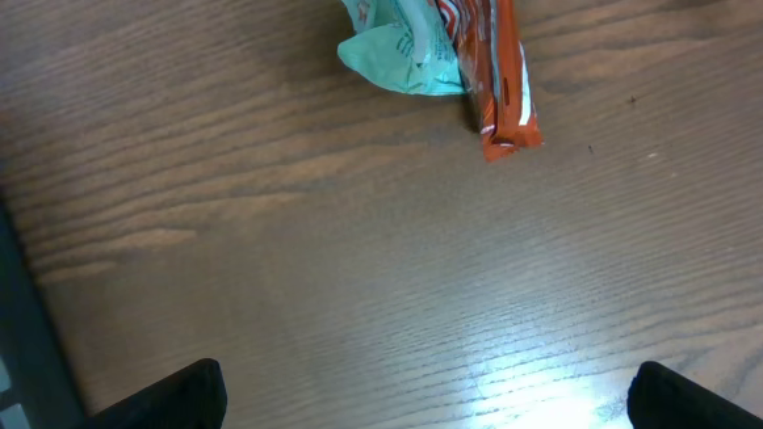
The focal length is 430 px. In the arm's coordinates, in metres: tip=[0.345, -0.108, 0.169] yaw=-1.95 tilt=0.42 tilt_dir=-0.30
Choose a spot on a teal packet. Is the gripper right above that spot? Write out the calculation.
Teal packet: at (398, 51)
Going straight down, the gripper lands at: (430, 277)
Gap right in the picture: about -0.019 m
Gap up in the picture: about 0.125 m
Picture right, in the arm's axes = (cos(yaw), sin(yaw)) = (cos(-1.95), sin(-1.95)) = (-0.370, -0.929)
Picture up, in the arm's axes = (-sin(yaw), cos(yaw)) = (0.929, -0.370)
Move = gap right * picture right + gap up * picture up = -0.019 * (-0.370, -0.929) + 0.125 * (0.929, -0.370) = (0.123, -0.029) m
Goal = tip + move = (0.345, -0.108) + (0.123, -0.029) = (0.468, -0.137) m
Length of the move = sqrt(0.123^2 + (-0.029)^2) = 0.126 m
Lined up (within 0.02 m)? 0.126 >= 0.02, so no
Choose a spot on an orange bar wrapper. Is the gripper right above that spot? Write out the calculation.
Orange bar wrapper: at (479, 19)
Going straight down, the gripper lands at: (430, 277)
Gap right in the picture: about 0.026 m
Gap up in the picture: about 0.148 m
Picture right, in the arm's axes = (cos(yaw), sin(yaw)) = (cos(-1.95), sin(-1.95)) = (-0.370, -0.929)
Picture up, in the arm's axes = (-sin(yaw), cos(yaw)) = (0.929, -0.370)
Move = gap right * picture right + gap up * picture up = 0.026 * (-0.370, -0.929) + 0.148 * (0.929, -0.370) = (0.128, -0.079) m
Goal = tip + move = (0.345, -0.108) + (0.128, -0.079) = (0.473, -0.187) m
Length of the move = sqrt(0.128^2 + (-0.079)^2) = 0.150 m
Lined up (within 0.02 m)? 0.150 >= 0.02, so no
